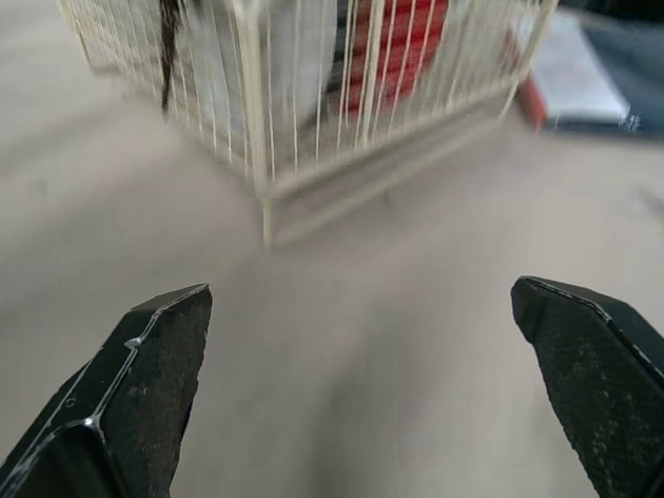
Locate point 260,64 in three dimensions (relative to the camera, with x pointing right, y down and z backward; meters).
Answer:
(-0.025, -0.065, -0.143)

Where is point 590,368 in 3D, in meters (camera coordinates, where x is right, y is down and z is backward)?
(0.047, 0.022, -0.073)

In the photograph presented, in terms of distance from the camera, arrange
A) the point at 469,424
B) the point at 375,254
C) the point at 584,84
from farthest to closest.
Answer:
1. the point at 584,84
2. the point at 375,254
3. the point at 469,424

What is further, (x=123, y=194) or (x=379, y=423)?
(x=123, y=194)

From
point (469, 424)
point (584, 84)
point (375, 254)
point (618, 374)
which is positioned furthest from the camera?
point (584, 84)

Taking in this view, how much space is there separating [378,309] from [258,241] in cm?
6.8

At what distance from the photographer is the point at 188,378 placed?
0.083m

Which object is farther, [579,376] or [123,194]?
[123,194]

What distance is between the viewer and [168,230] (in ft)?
0.655

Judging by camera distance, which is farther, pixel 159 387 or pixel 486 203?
pixel 486 203

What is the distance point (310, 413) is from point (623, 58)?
0.373 metres

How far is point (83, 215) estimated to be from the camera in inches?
8.03

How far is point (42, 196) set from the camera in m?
0.212

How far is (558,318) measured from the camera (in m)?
0.084

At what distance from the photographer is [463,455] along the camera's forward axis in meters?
0.132

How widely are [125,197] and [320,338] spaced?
13.3 centimetres

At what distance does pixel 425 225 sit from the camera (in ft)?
0.686

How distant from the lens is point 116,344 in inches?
2.64

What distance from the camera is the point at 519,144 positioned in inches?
10.45

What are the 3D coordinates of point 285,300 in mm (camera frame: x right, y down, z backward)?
(-20, 22, -173)

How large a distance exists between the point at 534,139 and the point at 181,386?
27.0 cm

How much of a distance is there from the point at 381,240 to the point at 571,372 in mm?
127

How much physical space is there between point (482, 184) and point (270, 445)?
17.9cm
